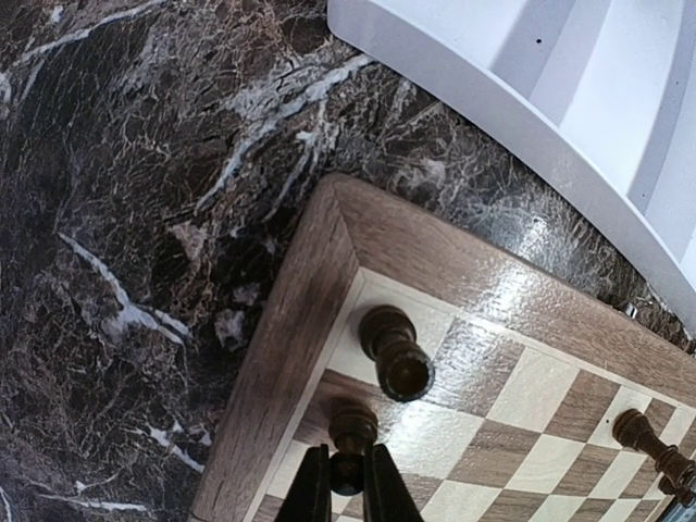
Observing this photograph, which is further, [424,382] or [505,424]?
[505,424]

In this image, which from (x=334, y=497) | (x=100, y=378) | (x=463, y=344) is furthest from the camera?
(x=100, y=378)

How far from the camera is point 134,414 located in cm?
13.9

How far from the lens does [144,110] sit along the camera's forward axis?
0.118 meters

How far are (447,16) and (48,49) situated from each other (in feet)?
0.547

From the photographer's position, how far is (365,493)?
68mm

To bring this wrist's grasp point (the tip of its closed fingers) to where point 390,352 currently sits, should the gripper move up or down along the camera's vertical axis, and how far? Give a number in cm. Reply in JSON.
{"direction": "up", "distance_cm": 3.3}

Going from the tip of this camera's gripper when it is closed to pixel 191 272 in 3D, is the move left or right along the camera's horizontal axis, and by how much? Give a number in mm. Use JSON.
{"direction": "left", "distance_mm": 56}

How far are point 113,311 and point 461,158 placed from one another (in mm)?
147

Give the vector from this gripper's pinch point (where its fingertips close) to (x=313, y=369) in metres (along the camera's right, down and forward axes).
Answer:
(-0.010, -0.021, 0.019)

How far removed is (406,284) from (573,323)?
0.217ft

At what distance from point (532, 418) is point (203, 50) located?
0.602ft

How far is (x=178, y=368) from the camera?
0.136 meters

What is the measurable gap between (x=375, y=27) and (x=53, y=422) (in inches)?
8.67

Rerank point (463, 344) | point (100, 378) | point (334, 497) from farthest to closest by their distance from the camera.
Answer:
point (100, 378) → point (463, 344) → point (334, 497)

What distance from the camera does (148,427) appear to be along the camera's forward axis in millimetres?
141

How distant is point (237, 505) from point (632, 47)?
264 mm

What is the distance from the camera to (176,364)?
13.6 cm

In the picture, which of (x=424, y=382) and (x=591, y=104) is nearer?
(x=424, y=382)

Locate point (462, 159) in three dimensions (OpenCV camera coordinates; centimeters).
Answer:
(4.5, -3.7, 12.7)

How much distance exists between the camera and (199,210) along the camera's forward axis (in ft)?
0.413

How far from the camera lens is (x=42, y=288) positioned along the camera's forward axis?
5.02 inches

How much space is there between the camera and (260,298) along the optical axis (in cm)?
13.2

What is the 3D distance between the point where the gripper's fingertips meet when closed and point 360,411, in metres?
0.023

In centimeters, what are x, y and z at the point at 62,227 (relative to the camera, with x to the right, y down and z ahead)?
(-11.3, -1.4, 12.4)

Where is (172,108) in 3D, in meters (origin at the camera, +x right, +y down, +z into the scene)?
(-0.061, -0.056, 0.119)
